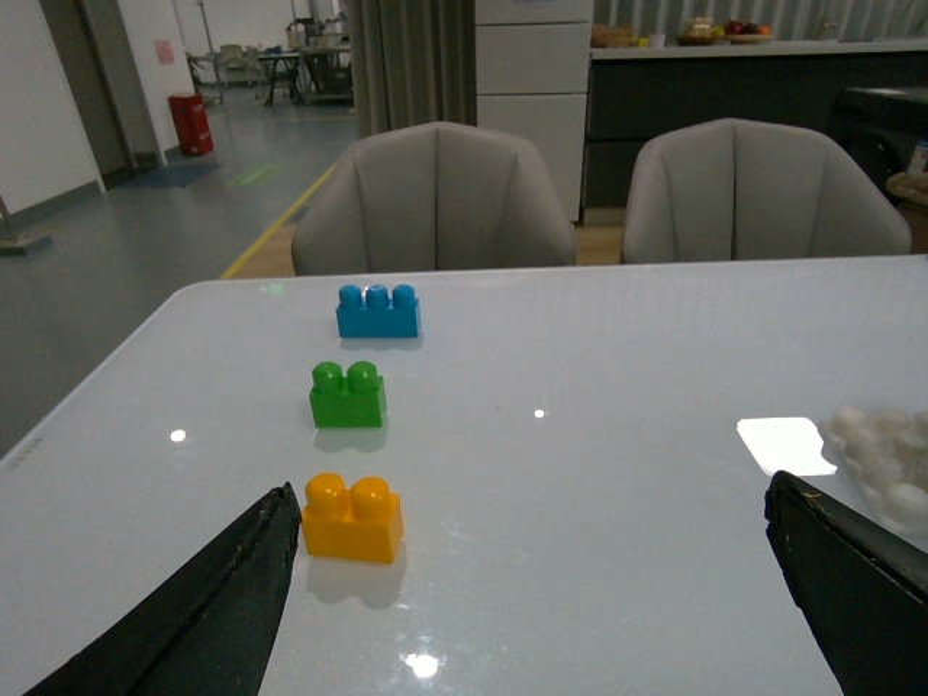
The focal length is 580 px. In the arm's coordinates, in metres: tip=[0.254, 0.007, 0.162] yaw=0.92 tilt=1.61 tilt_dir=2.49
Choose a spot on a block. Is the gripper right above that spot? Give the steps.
Block: at (355, 525)
Where the gripper would land: below the picture
Offset right in the picture: about -0.076 m
Offset up in the picture: about 0.215 m
Picture right, in the arm's axes = (cos(yaw), sin(yaw)) = (cos(0.92), sin(0.92)) = (0.606, 0.796)
Picture up, in the arm's axes = (-sin(yaw), cos(yaw)) = (-0.796, 0.606)
Move = offset right * picture right + offset up * picture up = -0.076 * (0.606, 0.796) + 0.215 * (-0.796, 0.606) = (-0.217, 0.070) m
Goal = tip + move = (0.254, 0.007) + (-0.217, 0.070) = (0.037, 0.077) m
Distance to move = sqrt((-0.217)^2 + 0.070^2) = 0.228 m
Lined up (within 0.02 m)? 0.228 >= 0.02, so no
